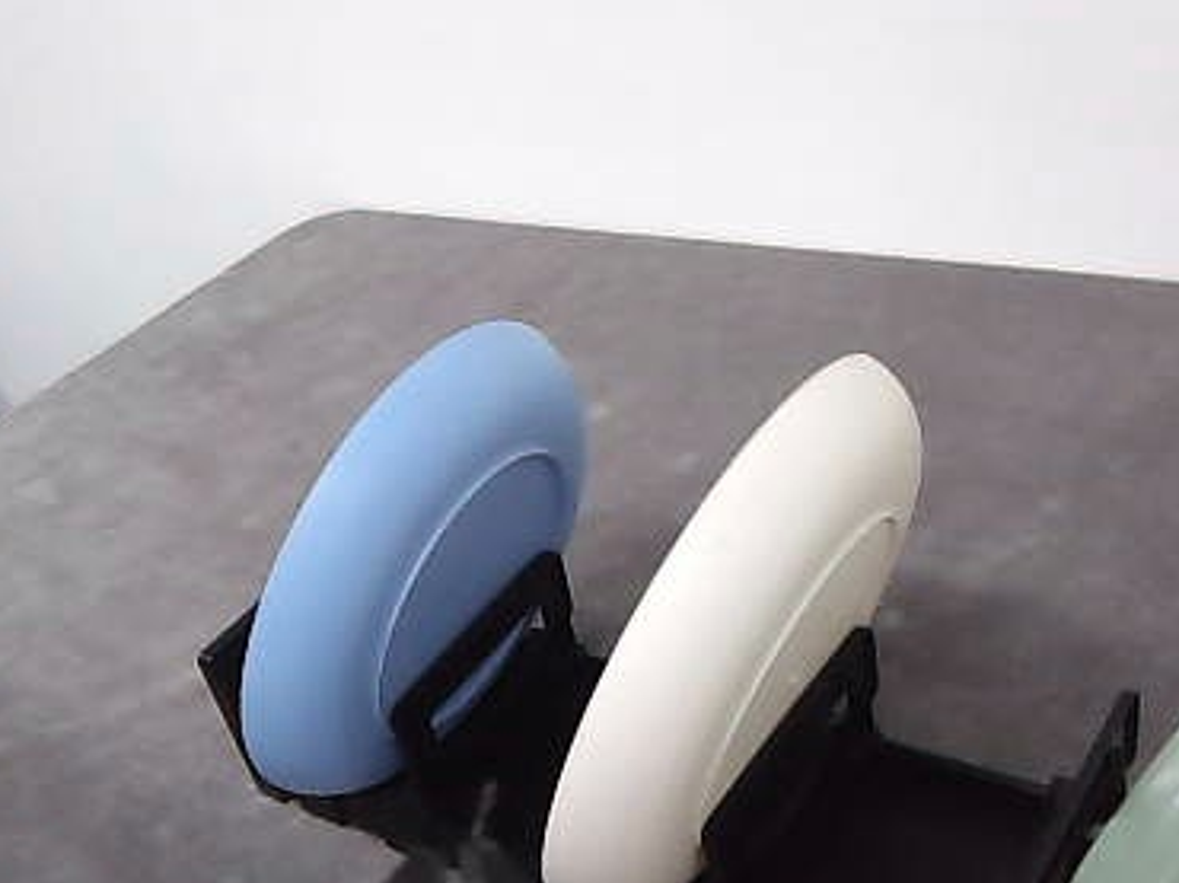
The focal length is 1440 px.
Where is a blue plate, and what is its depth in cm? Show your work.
Position in the image: (454, 482)
Edge pixels: (256, 762), (557, 351)
Size in the image = sqrt((557 - 256)**2 + (762 - 351)**2) = 509 px
Actual size ~ 18.5 cm
Depth = focal length * actual size / size in the image = 1440 * 18.5 / 509 = 52.3 cm
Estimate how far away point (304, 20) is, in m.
1.047
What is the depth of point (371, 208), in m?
1.133
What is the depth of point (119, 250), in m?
1.404
